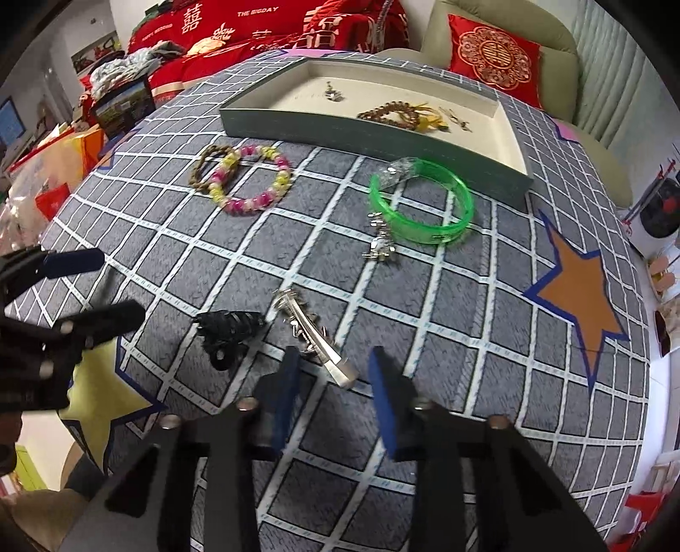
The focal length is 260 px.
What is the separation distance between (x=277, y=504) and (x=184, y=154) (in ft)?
1.003

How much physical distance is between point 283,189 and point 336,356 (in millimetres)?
124

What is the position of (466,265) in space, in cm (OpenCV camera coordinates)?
(8.6, -1.6, 15.3)

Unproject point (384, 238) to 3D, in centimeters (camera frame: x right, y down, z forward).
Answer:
(3.3, -3.3, 16.1)

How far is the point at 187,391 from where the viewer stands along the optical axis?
120mm

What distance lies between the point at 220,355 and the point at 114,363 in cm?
9.1

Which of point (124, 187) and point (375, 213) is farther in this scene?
point (124, 187)

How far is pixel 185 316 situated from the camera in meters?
0.139

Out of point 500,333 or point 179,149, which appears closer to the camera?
point 500,333

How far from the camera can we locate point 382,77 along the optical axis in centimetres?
27.6

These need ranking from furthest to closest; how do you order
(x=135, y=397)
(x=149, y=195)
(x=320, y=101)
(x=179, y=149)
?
(x=320, y=101) → (x=179, y=149) → (x=149, y=195) → (x=135, y=397)

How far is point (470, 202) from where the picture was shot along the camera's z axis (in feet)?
0.524

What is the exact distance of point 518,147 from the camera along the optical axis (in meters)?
0.180

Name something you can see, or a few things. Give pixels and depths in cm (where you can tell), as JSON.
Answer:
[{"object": "silver hair clip", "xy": [315, 340], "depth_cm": 12.8}, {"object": "brown bead bracelet", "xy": [393, 113]}, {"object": "small silver charm", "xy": [334, 94], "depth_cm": 24.7}, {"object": "green-walled tray", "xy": [374, 136], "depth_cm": 17.8}, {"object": "brown braided bracelet", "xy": [204, 168]}, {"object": "red cushion", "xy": [493, 55]}]

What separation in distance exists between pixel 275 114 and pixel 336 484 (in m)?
0.265

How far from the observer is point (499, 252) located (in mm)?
157

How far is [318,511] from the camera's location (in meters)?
0.094

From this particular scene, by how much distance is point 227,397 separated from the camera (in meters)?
0.119
